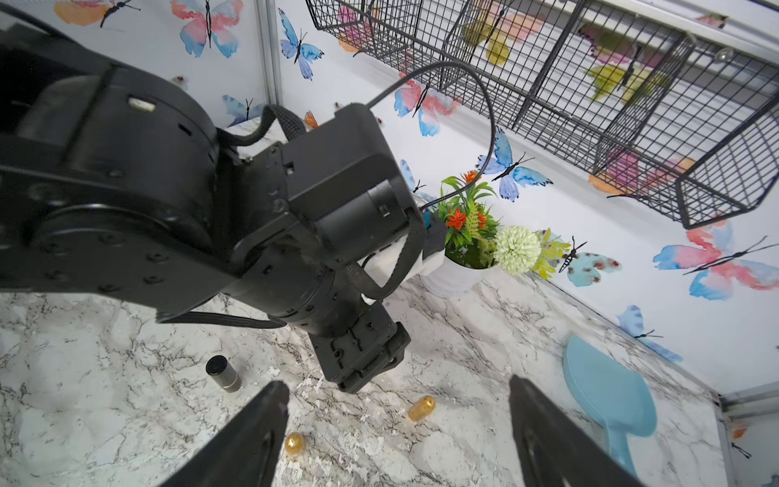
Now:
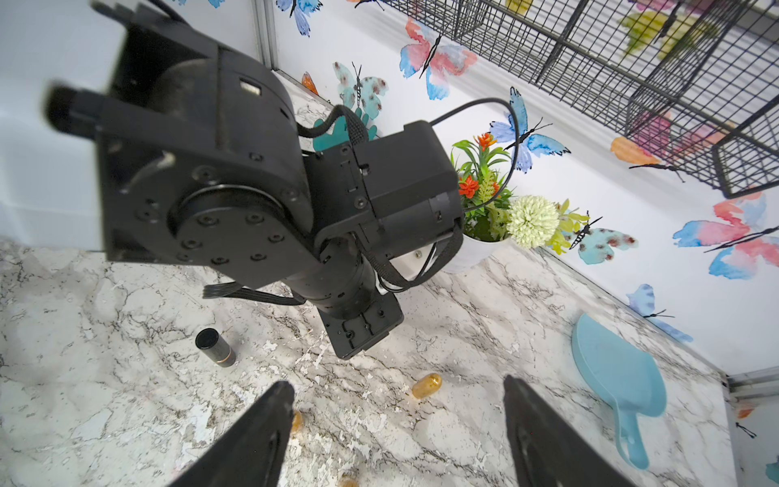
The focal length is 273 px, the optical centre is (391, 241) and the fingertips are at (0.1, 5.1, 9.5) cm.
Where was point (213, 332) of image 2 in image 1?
[222, 359]
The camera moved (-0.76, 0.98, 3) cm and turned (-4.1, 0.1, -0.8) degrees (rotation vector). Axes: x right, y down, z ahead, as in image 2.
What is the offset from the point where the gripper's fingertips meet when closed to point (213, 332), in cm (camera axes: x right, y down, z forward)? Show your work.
Same point in image 1: (222, 359)
Lens distortion: small, but non-square pixels can throw off triangulation
Depth ≈ 26.6 cm
Right of the camera ≈ -17.4 cm
Down from the camera ≈ 8.3 cm
Offset = (right, down, depth) − fingertips = (-17.4, 8.3, 26.6) − (0.1, 5.1, 9.5) = (-17.5, 3.2, 17.1) cm
Between the fingers? no
